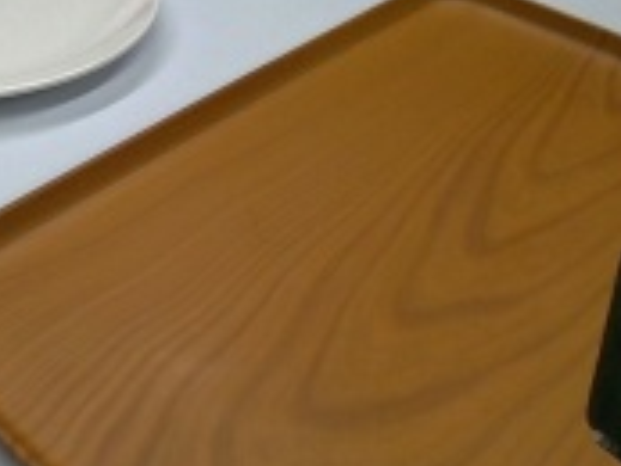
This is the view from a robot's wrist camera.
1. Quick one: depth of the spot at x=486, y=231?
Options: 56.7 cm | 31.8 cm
31.8 cm
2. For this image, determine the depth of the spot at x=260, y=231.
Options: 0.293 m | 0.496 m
0.293 m
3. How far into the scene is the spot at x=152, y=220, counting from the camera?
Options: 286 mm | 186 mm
286 mm
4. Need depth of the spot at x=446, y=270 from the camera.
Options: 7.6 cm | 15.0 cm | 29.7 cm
29.7 cm
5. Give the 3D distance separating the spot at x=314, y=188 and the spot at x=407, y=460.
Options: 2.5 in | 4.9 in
4.9 in
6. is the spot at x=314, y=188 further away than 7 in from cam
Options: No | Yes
Yes
